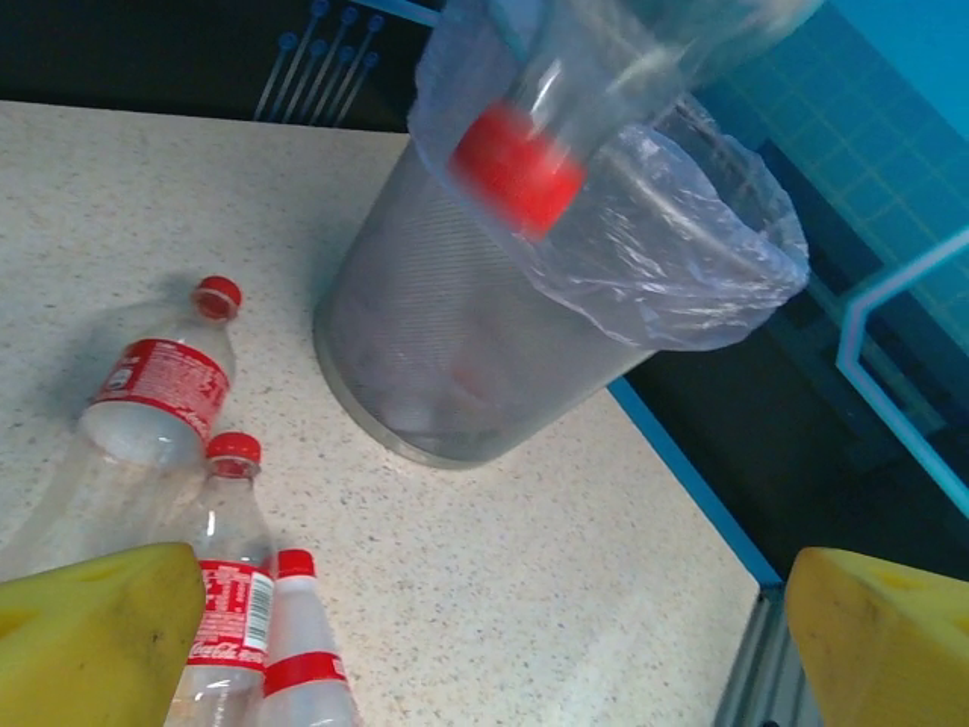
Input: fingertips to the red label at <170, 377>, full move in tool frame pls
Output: 17.3 centimetres left, 7.7 centimetres down, 20.5 centimetres forward.
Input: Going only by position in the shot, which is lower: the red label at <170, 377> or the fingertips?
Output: The fingertips.
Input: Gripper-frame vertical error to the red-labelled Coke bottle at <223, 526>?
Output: 14.9 centimetres down.
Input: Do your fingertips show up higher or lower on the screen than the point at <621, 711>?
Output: Higher.
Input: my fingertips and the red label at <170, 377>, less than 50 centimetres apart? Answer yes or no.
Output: Yes.
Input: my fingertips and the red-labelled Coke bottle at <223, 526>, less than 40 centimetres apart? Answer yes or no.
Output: Yes.
